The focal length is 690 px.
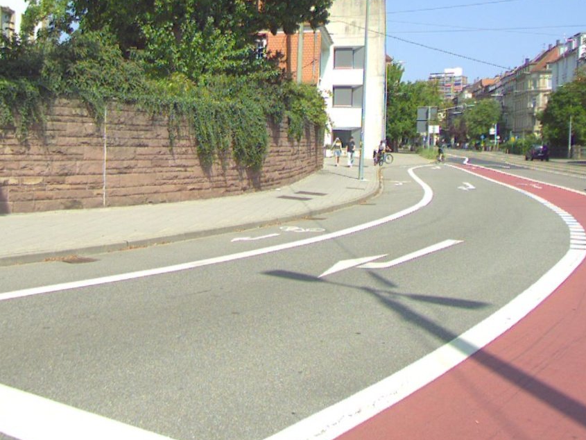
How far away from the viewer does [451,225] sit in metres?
14.8

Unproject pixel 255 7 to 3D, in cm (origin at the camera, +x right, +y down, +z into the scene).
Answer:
(-131, -742, 2492)

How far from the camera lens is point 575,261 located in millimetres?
10559

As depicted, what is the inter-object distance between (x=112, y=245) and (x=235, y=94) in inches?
400

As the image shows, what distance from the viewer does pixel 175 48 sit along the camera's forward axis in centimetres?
2460

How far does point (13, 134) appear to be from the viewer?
12.5m

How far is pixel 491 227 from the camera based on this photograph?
14.7 m

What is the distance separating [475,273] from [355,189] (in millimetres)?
14435

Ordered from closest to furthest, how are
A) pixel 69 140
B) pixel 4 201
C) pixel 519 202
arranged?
1. pixel 4 201
2. pixel 69 140
3. pixel 519 202

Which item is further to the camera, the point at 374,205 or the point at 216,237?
the point at 374,205

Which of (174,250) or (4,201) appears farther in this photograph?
(4,201)

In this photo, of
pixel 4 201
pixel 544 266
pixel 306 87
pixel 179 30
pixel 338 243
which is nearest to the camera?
pixel 544 266

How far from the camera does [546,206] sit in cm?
1974

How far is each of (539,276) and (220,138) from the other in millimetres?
10392

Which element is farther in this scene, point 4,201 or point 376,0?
point 376,0

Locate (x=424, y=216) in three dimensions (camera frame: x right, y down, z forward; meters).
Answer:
(2.82, -0.11, 16.50)

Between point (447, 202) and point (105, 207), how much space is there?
10.4m

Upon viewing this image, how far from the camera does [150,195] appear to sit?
1577cm

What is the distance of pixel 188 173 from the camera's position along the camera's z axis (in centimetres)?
1709

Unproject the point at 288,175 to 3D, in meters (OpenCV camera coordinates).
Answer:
(-0.18, -1.51, 24.66)

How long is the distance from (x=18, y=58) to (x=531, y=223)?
1156 cm

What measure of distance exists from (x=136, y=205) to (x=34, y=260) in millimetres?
6004

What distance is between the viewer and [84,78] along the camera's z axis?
14.1 meters
